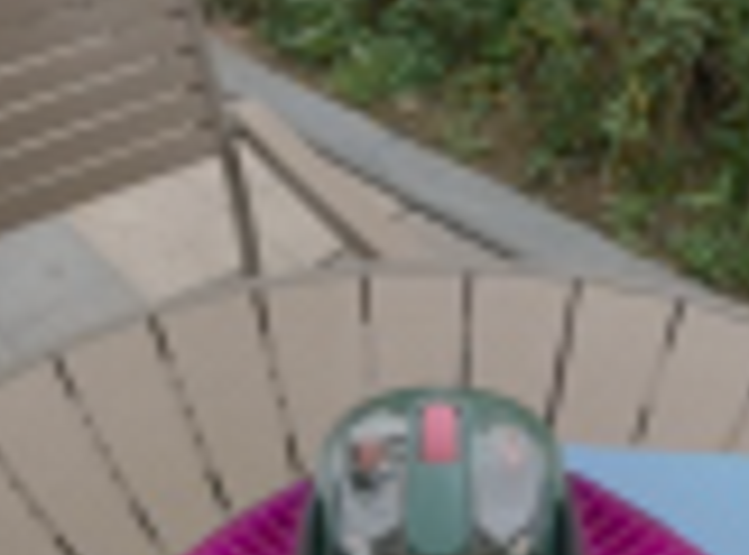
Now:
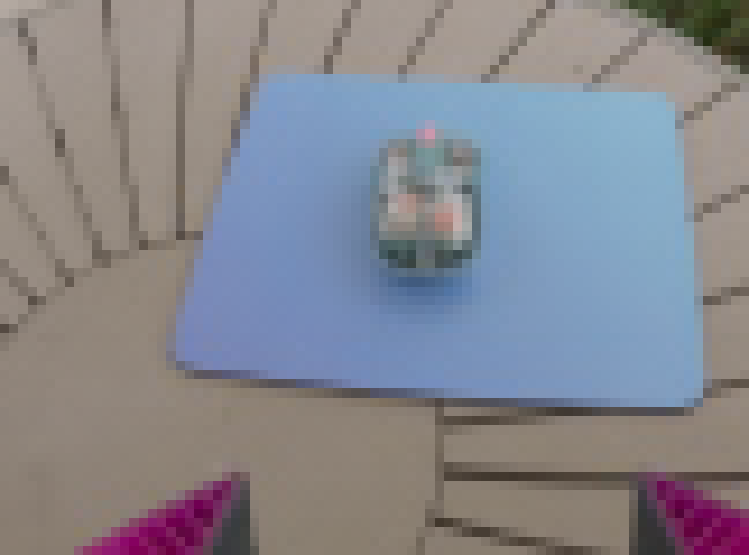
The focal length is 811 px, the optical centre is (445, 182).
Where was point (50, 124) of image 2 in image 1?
[205, 468]
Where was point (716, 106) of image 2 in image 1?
out of view
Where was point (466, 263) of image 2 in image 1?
out of view
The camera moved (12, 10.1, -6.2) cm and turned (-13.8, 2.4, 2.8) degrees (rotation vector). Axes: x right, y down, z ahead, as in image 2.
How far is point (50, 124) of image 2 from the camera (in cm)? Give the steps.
Same point in image 1: (205, 468)
Lens distortion: too large to triangulate
Estimated depth: about 49.7 cm
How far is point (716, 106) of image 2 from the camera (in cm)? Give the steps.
Same point in image 1: out of view, so can't triangulate
Estimated depth: about 49.6 cm
